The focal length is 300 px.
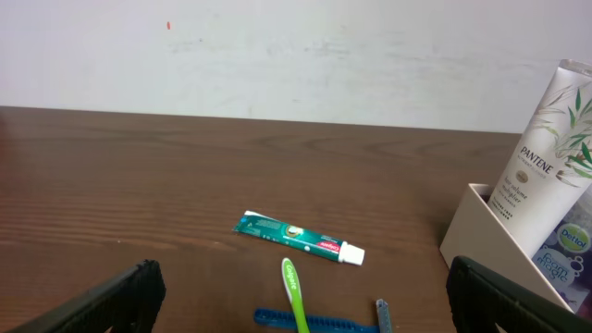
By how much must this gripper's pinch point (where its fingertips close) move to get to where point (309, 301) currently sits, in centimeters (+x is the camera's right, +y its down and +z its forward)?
(1.1, 8.8, 17.8)

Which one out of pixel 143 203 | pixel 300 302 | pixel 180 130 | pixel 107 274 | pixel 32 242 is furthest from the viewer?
pixel 180 130

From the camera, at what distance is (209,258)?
305 mm

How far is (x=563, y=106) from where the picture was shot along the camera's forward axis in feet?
0.710

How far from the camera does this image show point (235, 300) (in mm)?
268

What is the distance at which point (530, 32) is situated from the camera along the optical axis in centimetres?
53.9

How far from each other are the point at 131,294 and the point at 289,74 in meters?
0.534

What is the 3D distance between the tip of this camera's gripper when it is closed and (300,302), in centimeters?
17.7

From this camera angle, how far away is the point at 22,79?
1.827 ft

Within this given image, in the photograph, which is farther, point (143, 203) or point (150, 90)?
point (150, 90)

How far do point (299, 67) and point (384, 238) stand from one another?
0.357 meters

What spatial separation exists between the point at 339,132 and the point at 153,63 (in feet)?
1.214

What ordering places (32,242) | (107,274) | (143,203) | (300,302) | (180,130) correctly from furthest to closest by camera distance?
(180,130) > (143,203) > (32,242) > (107,274) > (300,302)

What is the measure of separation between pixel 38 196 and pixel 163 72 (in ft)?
0.970

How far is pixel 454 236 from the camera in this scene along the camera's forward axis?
1.006 feet

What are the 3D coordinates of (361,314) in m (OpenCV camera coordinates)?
(0.056, 0.130, 0.265)

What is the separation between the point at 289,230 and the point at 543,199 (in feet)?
0.735

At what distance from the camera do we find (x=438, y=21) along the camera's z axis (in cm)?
52.5

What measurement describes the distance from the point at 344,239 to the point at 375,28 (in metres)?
0.386

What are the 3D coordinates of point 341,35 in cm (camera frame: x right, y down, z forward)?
(7.8, -23.5, 53.4)

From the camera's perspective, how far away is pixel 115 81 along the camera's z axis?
0.565 meters

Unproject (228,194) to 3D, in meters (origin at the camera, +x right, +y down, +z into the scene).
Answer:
(-0.092, 0.036, 0.396)

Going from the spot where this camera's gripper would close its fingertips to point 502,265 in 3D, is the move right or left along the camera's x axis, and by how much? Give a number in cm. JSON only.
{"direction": "right", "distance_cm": 16.1}

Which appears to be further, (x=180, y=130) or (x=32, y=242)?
(x=180, y=130)

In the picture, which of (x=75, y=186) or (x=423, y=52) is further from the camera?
(x=423, y=52)

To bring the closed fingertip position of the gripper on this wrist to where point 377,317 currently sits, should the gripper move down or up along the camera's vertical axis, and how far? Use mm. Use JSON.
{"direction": "down", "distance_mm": 99}

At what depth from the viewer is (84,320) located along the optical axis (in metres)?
0.063
